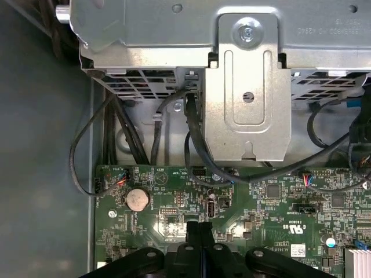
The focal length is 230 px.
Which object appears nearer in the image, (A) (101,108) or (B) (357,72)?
(B) (357,72)

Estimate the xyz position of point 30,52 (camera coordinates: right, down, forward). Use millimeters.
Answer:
(-85, -49, 126)

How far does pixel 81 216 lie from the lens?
0.19m

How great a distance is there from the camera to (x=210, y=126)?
0.420ft

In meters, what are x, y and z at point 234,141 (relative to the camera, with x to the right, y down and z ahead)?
(0.028, 0.000, 0.128)

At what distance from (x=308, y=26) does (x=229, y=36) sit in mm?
45

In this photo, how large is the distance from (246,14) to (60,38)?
10.8cm

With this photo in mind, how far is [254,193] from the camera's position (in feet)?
0.68

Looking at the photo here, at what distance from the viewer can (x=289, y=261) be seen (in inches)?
3.92

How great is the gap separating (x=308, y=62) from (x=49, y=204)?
0.18 meters

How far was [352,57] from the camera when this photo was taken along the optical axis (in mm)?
131

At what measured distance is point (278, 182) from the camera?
0.682ft

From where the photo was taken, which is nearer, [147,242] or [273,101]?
[273,101]

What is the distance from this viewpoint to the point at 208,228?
5.39 inches

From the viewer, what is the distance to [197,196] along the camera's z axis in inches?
8.21

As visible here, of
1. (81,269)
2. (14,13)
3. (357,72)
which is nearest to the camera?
(14,13)

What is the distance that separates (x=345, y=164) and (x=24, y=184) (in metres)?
0.26

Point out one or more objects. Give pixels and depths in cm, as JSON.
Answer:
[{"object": "metal drive cage", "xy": [246, 87], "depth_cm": 12.9}, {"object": "coin battery", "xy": [138, 200], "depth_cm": 20.3}]
